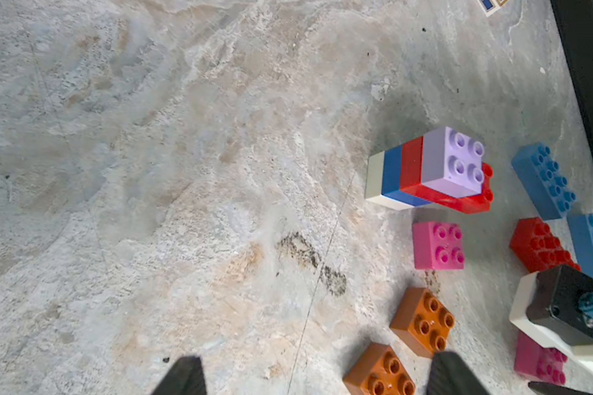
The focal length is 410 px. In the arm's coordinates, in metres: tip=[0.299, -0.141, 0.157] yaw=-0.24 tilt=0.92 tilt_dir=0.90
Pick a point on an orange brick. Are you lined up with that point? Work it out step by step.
Orange brick: pixel (380, 383)
Where the gripper would land if it went straight down: (179, 327)
Gap right in the picture ≈ 0.119 m
Gap up in the picture ≈ -0.033 m
Picture right, in the arm's axes = (cos(yaw), sin(yaw)) = (cos(-0.24), sin(-0.24)) = (0.971, -0.238)
Picture up, in the arm's axes = (-sin(yaw), cos(yaw)) = (0.238, 0.971)
Move = gap right · picture right + gap up · picture up = 0.119 · (0.971, -0.238) + (-0.033) · (0.238, 0.971) = (0.108, -0.060) m
Goal = tip + move = (0.299, -0.141) + (0.108, -0.060) = (0.407, -0.201) m
Distance to move = √(0.108² + (-0.060)²) = 0.124 m
Lined up (within 0.02 m)? 0.124 ≥ 0.02, so no
